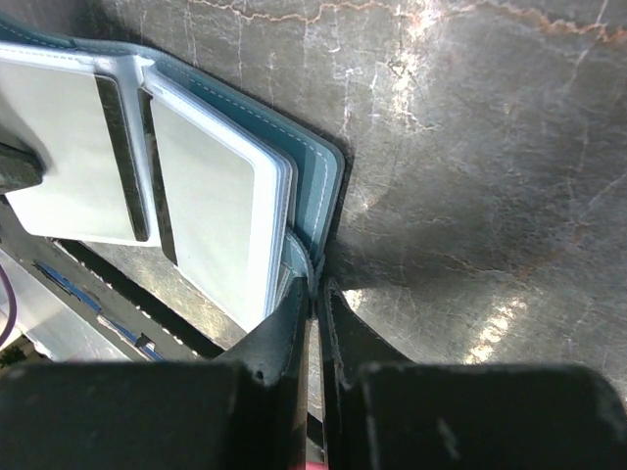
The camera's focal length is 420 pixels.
1. What distance is point column 555, row 231 from the camera at? Tell me briefly.
9.2 cm, roughly.
2. Estimate the true distance between point column 342, row 129 and point column 318, row 223. Tell me briefly.
3.1 cm
3. does point column 367, row 124 exceed 30 cm in distance from the camera
True or false?
false
4. How far from the camera would you say point column 342, row 129 is? Answer in a sentence.
The depth is 11.2 cm.
5. If I drew a straight line from point column 263, row 171 to point column 555, row 231, how long would it be? Tell me briefly.
Looks like 7.4 cm.
